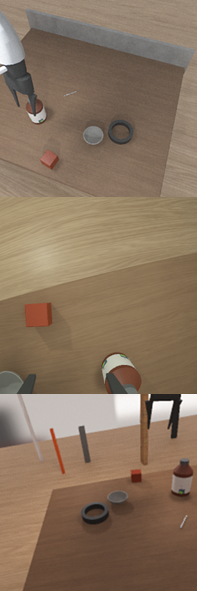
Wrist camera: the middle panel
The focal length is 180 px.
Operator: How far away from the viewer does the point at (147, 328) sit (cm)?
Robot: ~40 centimeters
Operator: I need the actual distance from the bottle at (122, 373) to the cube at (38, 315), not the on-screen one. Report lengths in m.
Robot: ~0.19 meters
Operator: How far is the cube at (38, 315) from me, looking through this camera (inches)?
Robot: ~13 inches
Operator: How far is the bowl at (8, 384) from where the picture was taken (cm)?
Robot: ~37 centimeters
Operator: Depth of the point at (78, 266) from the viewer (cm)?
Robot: ~102 centimeters
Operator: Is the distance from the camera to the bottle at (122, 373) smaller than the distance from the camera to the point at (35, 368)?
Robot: yes
